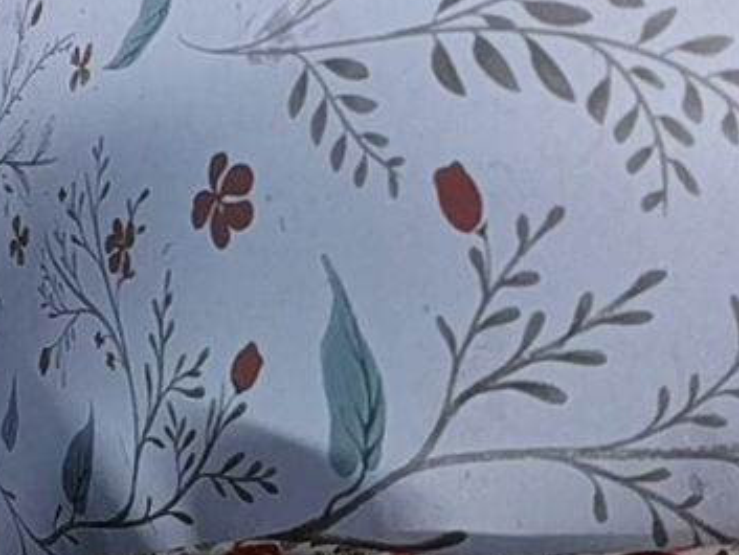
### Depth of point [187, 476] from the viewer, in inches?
approx. 5.1 inches

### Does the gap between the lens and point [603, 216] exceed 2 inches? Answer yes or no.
yes

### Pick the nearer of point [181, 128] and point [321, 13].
point [321, 13]

